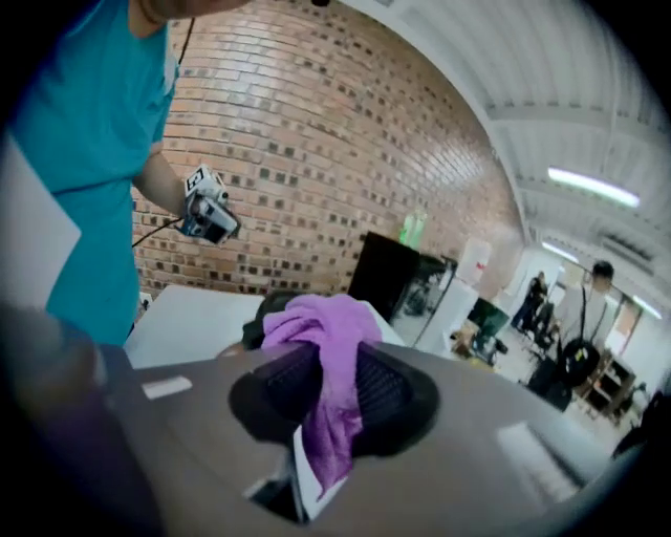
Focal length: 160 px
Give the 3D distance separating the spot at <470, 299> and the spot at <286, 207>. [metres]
It's about 1.680 m.
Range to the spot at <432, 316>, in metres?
Looks like 0.833 m.
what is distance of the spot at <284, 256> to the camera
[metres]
The camera is 0.813 m from the spot at <284, 256>.
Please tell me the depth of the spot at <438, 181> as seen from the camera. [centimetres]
Roughly 98.0 cm.
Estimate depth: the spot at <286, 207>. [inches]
28.3 in or so.
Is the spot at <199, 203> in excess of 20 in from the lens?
Nope
